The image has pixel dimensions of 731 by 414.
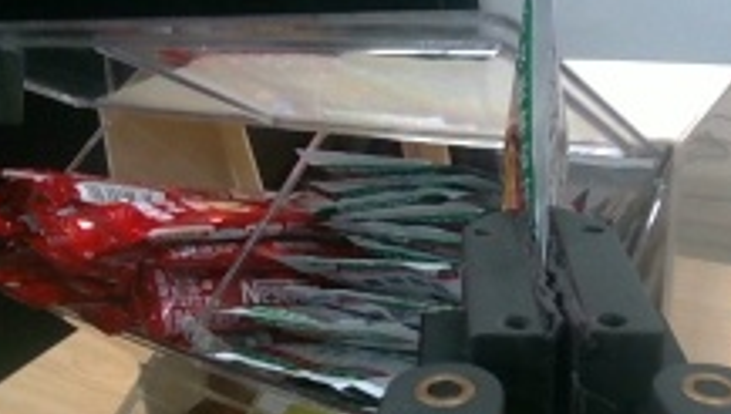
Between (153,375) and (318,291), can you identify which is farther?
(153,375)

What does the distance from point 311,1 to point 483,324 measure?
165.8 cm

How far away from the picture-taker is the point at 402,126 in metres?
0.246

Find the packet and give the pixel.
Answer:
[537, 106]

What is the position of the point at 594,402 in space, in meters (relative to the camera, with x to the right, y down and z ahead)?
(0.024, 0.021, 0.075)

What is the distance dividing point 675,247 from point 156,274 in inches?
6.23

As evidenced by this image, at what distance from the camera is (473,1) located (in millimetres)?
1925

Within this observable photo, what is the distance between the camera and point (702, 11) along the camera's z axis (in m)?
1.654

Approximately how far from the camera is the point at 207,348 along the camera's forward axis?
24.4cm

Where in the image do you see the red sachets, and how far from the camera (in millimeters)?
(96, 244), 246 millimeters

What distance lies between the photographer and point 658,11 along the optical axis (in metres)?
1.710

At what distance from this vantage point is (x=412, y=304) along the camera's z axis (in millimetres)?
223

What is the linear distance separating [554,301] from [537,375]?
0.041 feet

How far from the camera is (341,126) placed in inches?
10.37

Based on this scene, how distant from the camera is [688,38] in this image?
5.577 ft

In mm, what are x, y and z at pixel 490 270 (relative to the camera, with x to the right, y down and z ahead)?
(16, 8, 93)

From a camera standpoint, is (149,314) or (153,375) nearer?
(149,314)

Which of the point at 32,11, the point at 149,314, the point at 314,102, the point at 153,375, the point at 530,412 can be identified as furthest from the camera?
the point at 32,11

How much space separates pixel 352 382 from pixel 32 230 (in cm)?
13.9
